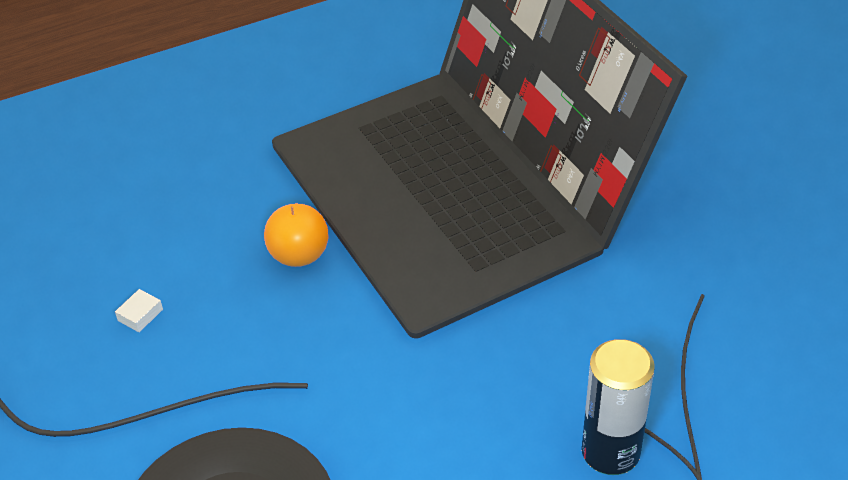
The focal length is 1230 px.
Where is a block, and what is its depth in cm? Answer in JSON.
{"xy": [139, 310], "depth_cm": 123.5}
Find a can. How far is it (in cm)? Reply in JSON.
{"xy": [616, 406], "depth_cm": 102.1}
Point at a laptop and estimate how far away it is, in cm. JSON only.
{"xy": [491, 157], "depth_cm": 137.7}
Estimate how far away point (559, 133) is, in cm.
131.3
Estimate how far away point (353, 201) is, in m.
1.337
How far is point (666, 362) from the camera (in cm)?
118.5
